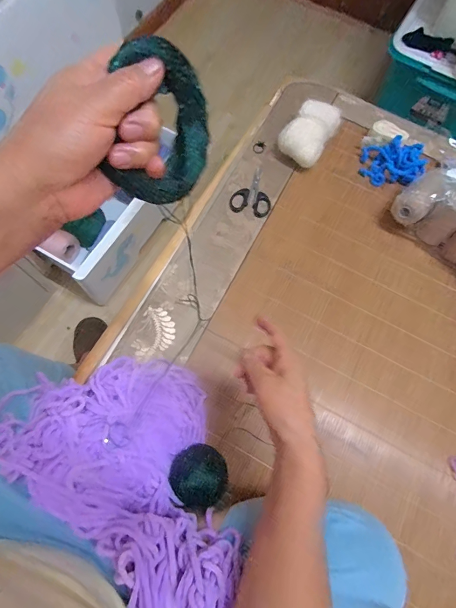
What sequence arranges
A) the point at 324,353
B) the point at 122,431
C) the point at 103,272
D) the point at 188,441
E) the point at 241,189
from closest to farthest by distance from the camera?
the point at 122,431, the point at 188,441, the point at 324,353, the point at 241,189, the point at 103,272

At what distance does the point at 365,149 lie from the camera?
695 mm

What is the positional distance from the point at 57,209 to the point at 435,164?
2.481 ft

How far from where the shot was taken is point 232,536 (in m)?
0.384

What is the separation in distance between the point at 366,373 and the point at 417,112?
113.0cm

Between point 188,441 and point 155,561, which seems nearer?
point 155,561

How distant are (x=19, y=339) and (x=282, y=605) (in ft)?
3.395

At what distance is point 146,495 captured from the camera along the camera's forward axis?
16.88 inches

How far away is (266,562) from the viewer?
0.303 meters

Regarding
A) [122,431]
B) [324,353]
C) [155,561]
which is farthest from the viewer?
[324,353]

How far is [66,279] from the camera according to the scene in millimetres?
1084

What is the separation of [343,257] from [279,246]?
0.397ft

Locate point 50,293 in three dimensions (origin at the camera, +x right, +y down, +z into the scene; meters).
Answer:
(-0.552, -0.034, 1.070)

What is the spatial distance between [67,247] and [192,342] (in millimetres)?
678

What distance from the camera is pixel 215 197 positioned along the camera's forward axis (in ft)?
2.205

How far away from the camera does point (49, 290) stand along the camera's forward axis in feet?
3.502

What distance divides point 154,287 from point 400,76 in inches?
48.43

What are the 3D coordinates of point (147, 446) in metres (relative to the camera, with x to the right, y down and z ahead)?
(-0.105, 0.184, 0.445)

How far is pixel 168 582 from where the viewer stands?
1.128 feet

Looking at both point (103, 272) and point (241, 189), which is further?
point (103, 272)

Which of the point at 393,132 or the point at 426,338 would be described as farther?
the point at 393,132

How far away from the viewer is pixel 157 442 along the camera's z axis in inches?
17.80

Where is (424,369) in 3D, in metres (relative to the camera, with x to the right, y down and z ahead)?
(0.334, 0.110, 0.583)
